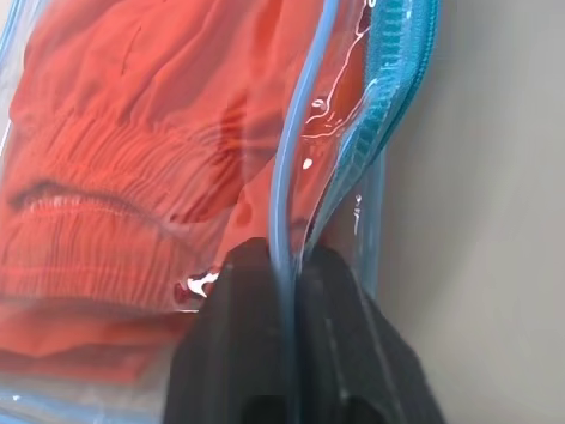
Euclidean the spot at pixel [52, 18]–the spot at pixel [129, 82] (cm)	5.5
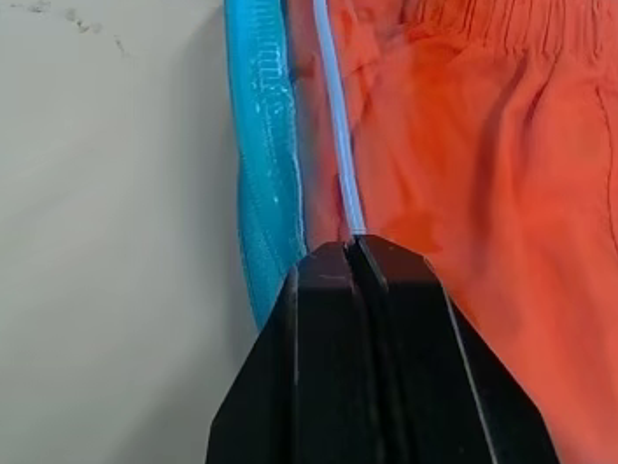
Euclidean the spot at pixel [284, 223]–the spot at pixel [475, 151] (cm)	5.5
